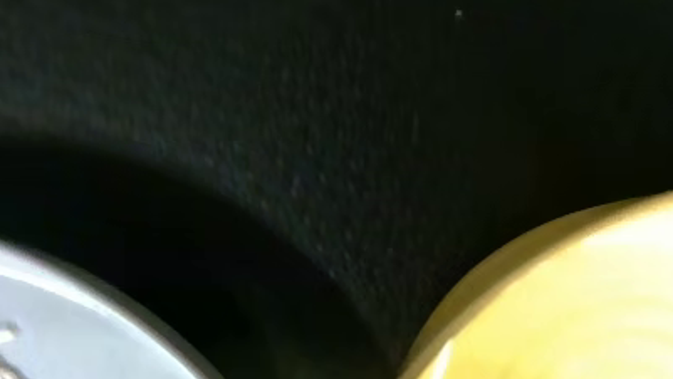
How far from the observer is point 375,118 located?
0.372ft

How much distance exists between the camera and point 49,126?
0.119 meters

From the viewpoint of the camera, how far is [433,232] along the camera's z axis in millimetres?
115

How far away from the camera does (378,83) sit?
11.3 centimetres

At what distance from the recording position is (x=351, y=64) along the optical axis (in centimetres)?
11.3

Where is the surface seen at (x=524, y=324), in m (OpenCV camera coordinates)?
(0.039, 0.028, 0.108)

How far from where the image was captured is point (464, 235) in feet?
0.376

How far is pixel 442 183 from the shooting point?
0.374ft

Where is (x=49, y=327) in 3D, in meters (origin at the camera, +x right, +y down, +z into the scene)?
(-0.061, 0.030, 0.117)

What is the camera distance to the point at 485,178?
11.3 centimetres

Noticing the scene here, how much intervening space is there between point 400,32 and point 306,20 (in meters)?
0.019

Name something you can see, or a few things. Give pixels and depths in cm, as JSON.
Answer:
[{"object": "yellow bowl", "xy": [635, 364], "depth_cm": 10.7}]

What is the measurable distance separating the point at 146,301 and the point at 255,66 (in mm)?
57

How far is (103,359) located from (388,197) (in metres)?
0.070

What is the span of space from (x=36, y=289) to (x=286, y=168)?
0.059 meters
